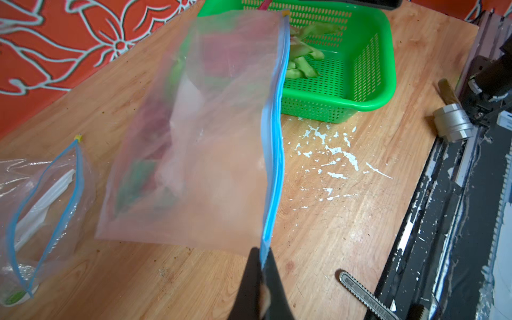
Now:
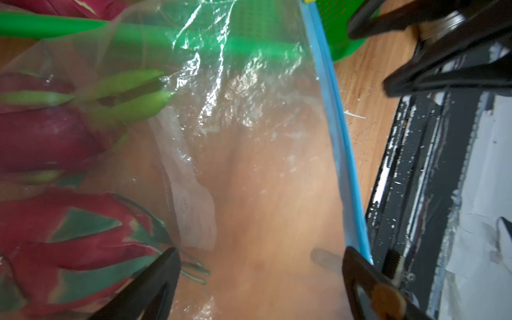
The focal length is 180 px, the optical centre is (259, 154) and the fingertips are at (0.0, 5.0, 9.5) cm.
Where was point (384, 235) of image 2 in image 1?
[408, 284]
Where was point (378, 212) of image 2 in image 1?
[402, 260]
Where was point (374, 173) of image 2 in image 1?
[398, 223]
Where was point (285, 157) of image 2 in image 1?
[325, 187]
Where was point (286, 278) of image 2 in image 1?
[311, 284]
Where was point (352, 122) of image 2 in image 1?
[380, 178]
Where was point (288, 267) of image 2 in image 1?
[314, 276]
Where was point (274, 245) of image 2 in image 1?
[305, 252]
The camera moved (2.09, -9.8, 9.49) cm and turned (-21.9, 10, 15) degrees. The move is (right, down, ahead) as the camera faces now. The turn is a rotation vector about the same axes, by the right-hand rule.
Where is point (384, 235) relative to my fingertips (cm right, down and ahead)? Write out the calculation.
Match in image 1: (408, 284)
Lens distortion: small
Without the rotation = (408, 284) rotated by (21.9, -10, -15) degrees = (361, 163)
Disparity in y = 163 − 235 = -72 px
Pixels from centre = 163 − 154 = 9 px
Depth = (focal length × move down − pixels from centre × move ahead) / disparity = (180 × (-9.8) − 9 × 9.49) / (-72) = (-1764 − 85.41) / (-72) = -1849.41 / (-72) = 25.7 cm
Right of the camera ≈ 18.0 cm
Down from the camera ≈ 10.8 cm
Offset = (right, down, depth) − fingertips = (18.0, 10.8, 25.7) − (0.0, 5.0, 9.5) = (18.0, 5.8, 16.2) cm
Would the fingertips close on that exact spot? no
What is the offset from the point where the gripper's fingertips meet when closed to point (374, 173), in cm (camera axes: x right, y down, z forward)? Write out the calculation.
Match in image 1: (398, 223)
Lens distortion: small, but non-square pixels can throw off triangulation
Depth by eye ≈ 25.0 cm
Right of the camera ≈ 16.1 cm
Down from the camera ≈ 2.5 cm
Offset = (right, down, depth) − fingertips = (16.1, 2.5, 25.0) − (0.0, 5.0, 9.5) = (16.1, -2.5, 15.5) cm
Would the fingertips close on that exact spot? no
